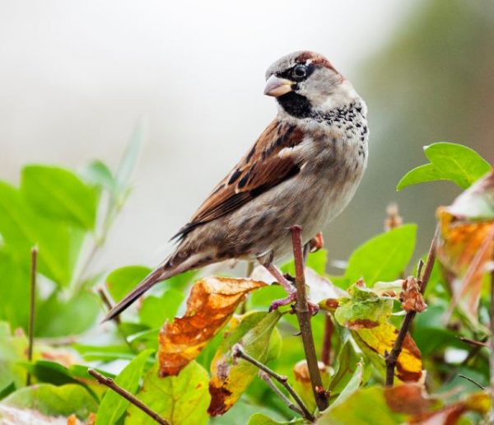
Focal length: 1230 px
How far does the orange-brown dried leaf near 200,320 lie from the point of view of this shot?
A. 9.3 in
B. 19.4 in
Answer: B
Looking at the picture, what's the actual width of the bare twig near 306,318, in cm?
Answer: 0.4 cm
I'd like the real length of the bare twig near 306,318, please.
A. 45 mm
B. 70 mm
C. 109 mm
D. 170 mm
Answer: B
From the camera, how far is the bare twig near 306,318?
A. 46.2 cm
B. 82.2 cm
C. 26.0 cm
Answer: A
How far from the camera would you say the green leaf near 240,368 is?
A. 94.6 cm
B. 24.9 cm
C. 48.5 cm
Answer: C
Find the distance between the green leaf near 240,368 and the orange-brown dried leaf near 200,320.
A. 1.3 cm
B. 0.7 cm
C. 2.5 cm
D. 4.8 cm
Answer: C
